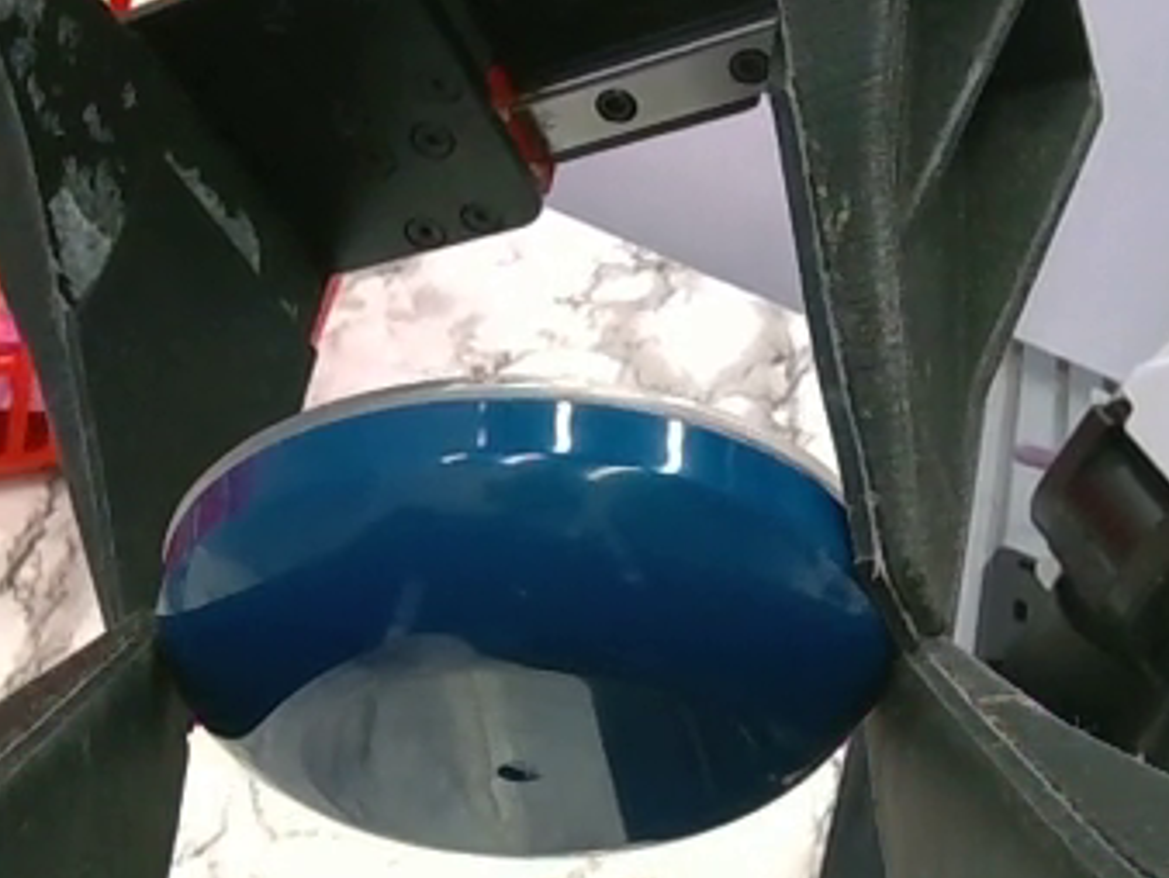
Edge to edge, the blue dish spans 67mm.
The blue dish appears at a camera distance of 113mm.
